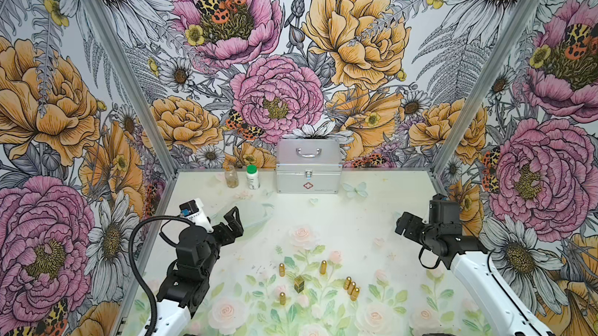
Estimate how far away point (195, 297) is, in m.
0.560
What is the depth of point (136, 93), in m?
0.965
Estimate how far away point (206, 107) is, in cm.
103.8
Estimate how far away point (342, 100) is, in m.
1.018
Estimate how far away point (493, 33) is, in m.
0.855
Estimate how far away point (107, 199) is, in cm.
84.7
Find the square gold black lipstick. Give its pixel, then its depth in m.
(298, 282), 0.840 m
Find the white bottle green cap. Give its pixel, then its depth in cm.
(252, 174), 111.8 cm
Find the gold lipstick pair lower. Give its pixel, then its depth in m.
(353, 292), 0.847 m
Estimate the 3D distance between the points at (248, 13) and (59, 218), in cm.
74.3
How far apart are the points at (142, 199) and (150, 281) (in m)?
0.317
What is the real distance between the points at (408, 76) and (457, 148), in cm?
39.7
